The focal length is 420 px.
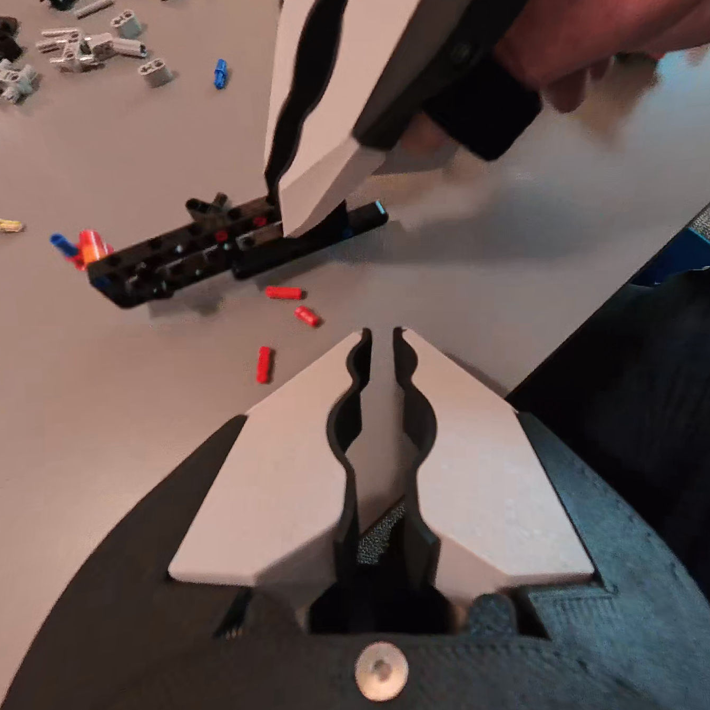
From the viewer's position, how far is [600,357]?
0.292 metres

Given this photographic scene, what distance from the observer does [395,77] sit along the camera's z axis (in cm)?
10.9

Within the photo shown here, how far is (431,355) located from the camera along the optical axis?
11.4 cm

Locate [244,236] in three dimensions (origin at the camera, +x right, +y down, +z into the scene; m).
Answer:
(-0.045, -0.048, 0.183)

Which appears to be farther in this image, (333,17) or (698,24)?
(333,17)

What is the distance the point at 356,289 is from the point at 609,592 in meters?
0.153

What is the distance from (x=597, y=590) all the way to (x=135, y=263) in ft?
0.577

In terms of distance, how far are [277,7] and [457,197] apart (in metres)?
0.174

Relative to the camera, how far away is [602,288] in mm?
179

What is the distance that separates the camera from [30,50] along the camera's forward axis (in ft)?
0.896

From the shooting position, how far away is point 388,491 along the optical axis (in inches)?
6.20

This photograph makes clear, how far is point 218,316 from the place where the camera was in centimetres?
19.4

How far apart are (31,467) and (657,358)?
1.155ft

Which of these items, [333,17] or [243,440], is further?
[333,17]

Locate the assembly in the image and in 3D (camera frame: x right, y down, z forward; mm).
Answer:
[185,256], at (-66, -38, 176)

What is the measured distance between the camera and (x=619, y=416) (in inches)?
10.58

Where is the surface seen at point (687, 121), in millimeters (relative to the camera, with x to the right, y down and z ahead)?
(167, -116, 207)
